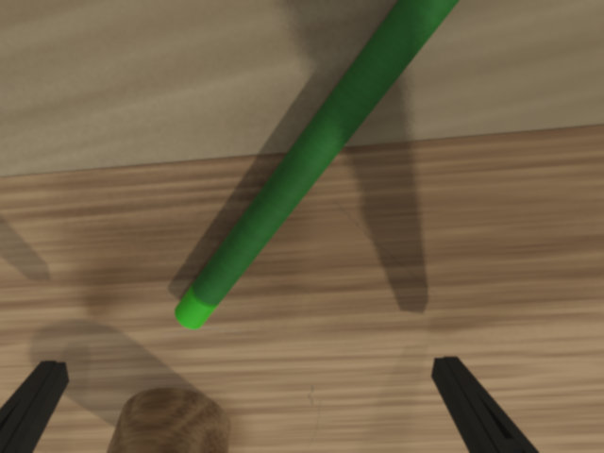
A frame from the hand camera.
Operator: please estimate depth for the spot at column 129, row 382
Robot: ~5.8 inches
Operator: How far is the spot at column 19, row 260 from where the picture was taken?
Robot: ~4.8 inches
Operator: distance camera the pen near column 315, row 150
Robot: ~3.8 inches
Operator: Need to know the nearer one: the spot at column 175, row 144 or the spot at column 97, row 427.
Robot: the spot at column 175, row 144
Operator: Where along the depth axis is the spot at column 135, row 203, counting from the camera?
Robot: ~4.4 inches
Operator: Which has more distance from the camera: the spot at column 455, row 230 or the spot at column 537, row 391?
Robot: the spot at column 537, row 391
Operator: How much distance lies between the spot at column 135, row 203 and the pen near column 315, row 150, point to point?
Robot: ~1.8 inches
